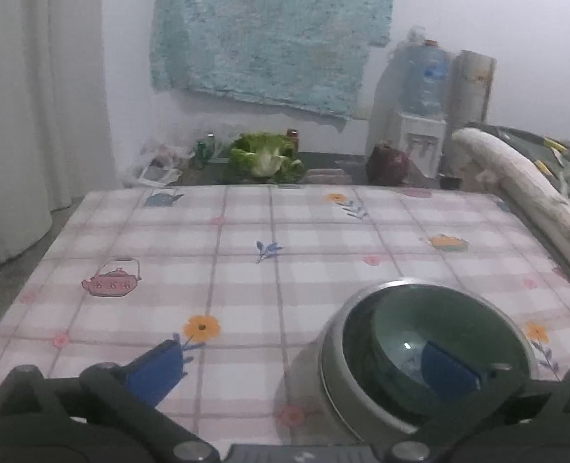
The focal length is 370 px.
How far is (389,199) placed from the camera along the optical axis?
62.3cm

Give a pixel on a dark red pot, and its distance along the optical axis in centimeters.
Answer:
(385, 164), 76.9 centimeters

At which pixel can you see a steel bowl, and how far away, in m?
(333,365), 0.242 m

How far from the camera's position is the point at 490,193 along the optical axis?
2.489ft

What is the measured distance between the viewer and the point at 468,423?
6.3 centimetres

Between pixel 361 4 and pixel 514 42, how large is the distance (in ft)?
3.303

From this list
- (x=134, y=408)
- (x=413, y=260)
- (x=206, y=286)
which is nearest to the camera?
(x=134, y=408)

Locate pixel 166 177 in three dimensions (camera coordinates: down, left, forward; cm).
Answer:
(-28.6, 61.5, 184.5)

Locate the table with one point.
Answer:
(250, 266)

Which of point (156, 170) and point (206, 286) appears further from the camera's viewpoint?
point (156, 170)

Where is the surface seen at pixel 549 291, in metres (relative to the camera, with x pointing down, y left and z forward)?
(0.075, -0.360, 0.405)

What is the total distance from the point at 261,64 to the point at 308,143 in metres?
0.562

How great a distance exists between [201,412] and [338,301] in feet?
0.618

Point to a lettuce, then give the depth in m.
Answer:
(263, 160), 0.773 m

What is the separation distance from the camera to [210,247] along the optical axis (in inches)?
18.56

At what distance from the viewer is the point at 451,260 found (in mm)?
463

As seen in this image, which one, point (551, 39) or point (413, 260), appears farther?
point (551, 39)

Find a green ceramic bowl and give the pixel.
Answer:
[443,336]

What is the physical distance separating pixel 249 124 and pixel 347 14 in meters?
0.883

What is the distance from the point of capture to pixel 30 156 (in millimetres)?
1303

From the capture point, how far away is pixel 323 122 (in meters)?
2.161

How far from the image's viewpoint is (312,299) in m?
0.390
